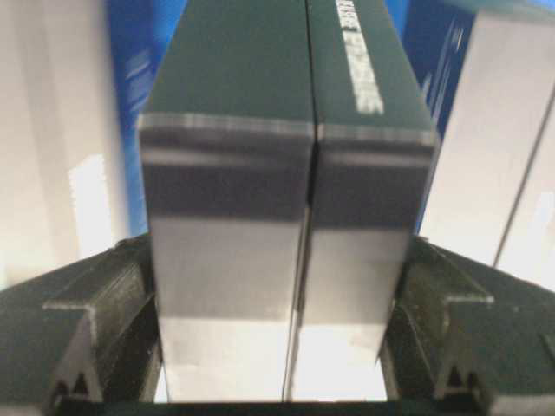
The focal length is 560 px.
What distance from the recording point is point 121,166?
197 mm

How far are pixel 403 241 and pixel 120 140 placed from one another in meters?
0.115

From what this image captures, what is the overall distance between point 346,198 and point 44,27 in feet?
0.392

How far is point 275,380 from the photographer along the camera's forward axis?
0.138 m

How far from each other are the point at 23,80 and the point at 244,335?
11.4 cm

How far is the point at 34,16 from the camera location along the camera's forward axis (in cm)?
17.1

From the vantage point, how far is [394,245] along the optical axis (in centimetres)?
11.7

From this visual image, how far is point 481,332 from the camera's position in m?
0.088

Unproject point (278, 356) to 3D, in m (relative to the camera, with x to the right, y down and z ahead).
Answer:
(0.001, 0.033, 0.134)

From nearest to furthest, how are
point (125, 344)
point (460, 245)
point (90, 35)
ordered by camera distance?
1. point (125, 344)
2. point (90, 35)
3. point (460, 245)

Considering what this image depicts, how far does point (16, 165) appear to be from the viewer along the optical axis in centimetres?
19.6

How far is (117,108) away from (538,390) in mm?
157

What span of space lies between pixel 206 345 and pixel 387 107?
6.8 cm

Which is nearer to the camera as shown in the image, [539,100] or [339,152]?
[339,152]

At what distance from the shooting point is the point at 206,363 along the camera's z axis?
136 mm

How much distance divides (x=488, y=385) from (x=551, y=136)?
13.0 centimetres

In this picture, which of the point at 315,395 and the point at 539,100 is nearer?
the point at 315,395

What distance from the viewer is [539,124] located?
0.604 ft

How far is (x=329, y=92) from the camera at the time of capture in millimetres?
108

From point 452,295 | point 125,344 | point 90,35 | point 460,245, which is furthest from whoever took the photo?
point 460,245

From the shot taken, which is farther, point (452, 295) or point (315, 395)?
point (315, 395)

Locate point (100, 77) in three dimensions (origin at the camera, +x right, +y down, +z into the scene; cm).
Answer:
(-5.6, -4.4, 18.0)

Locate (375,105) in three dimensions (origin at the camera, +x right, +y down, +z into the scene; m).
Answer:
(0.019, -0.021, 0.106)
